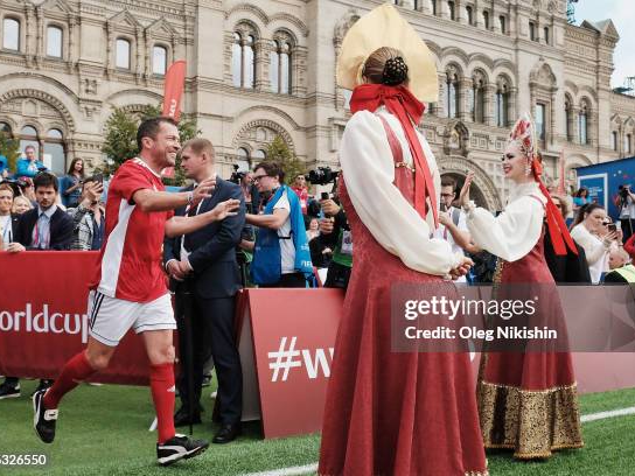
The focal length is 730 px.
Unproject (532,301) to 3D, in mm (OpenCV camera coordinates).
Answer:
(1539, 455, 5227)

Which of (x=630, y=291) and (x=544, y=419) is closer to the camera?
(x=544, y=419)

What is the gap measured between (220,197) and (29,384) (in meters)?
3.84

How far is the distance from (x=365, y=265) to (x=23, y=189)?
10.1 metres

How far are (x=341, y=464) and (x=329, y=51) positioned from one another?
105 feet

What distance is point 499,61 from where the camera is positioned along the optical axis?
1591 inches

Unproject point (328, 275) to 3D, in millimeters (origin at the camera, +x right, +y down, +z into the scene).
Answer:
(106, 363, 7019)

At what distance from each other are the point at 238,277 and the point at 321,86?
93.2ft

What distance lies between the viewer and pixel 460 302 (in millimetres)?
3523

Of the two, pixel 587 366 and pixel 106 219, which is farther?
pixel 587 366

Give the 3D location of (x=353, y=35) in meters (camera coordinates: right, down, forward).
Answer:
(0.18, -1.03, 3.73)

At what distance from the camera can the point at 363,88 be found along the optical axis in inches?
143

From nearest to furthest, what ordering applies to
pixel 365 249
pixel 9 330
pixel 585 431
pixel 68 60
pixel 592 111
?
pixel 365 249, pixel 585 431, pixel 9 330, pixel 68 60, pixel 592 111

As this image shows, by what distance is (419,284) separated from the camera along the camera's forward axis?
11.1ft

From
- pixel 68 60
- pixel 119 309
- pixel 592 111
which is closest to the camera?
pixel 119 309

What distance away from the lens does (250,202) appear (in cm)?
1075

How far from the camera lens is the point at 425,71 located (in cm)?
381

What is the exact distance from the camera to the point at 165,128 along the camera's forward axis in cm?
502

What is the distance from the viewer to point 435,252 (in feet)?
10.9

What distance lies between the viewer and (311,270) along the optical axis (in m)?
7.54

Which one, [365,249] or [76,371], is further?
[76,371]

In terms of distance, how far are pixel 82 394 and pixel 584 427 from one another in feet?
16.2

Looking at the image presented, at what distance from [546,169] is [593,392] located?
3671 centimetres
